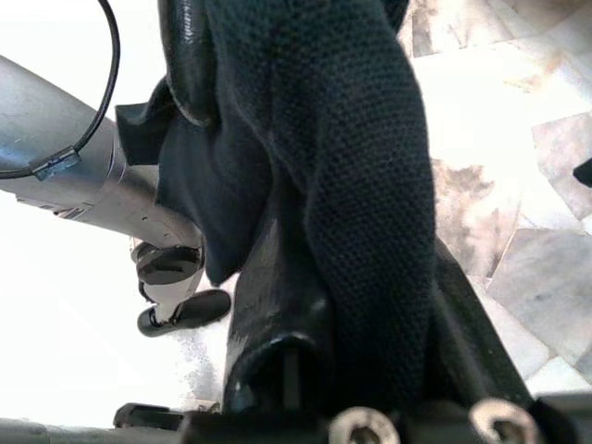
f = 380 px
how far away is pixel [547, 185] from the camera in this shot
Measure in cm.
about 80.8 centimeters
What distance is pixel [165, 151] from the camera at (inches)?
about 6.9 inches
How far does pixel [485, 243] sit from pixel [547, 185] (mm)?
about 196 millimeters
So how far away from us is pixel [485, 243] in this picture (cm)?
about 78.0 centimeters
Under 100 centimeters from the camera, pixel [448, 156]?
yes
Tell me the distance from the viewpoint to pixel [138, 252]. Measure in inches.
about 15.6 inches
